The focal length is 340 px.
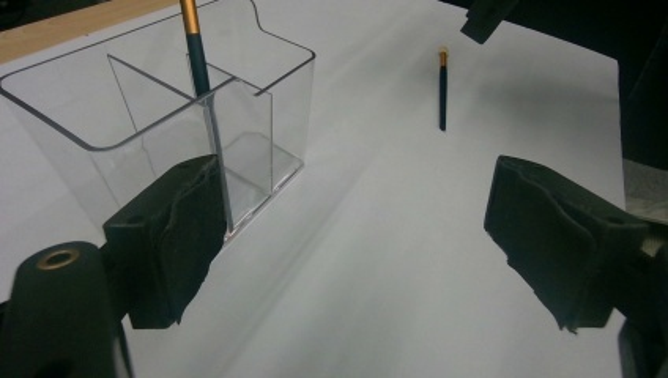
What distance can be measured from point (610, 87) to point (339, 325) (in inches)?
17.35

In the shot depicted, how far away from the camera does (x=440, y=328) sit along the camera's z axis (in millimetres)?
186

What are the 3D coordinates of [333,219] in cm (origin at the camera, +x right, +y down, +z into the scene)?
(-0.1, 2.0, 22.7)

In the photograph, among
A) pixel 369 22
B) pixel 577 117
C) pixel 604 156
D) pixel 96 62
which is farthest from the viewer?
pixel 369 22

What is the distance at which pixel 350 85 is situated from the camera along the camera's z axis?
0.339 m

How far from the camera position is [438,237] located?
0.228 m

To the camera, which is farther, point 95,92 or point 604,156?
point 604,156

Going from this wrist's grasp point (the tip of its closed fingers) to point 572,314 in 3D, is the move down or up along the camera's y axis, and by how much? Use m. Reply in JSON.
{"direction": "down", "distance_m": 0.031}

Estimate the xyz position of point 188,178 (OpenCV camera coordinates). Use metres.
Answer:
(-0.035, -0.003, 0.083)

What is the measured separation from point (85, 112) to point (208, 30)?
7.8 cm

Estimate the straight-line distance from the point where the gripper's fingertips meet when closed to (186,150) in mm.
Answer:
71

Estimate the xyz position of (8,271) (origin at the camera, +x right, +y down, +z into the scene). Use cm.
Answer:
(-17.1, 4.3, 17.9)

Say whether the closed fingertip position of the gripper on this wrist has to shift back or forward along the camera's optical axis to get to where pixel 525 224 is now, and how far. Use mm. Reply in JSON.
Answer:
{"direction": "back", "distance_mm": 23}

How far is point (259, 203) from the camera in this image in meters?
0.220

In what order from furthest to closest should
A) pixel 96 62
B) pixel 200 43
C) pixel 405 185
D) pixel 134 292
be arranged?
pixel 405 185 → pixel 200 43 → pixel 96 62 → pixel 134 292

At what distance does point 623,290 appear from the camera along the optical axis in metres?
0.066

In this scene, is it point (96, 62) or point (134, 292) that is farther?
point (96, 62)

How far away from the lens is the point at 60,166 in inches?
5.45

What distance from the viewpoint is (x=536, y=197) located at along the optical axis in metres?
0.081

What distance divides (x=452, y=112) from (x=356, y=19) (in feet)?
0.678

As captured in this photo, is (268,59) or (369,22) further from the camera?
(369,22)

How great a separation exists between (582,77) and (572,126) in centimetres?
12.2

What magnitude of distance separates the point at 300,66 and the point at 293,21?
27.6cm

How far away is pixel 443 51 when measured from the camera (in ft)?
1.321

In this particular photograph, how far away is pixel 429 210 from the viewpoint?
243 mm

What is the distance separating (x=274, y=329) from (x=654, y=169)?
1.661 meters

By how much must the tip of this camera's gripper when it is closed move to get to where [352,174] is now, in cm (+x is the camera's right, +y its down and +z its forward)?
(0.9, -0.7, 15.0)
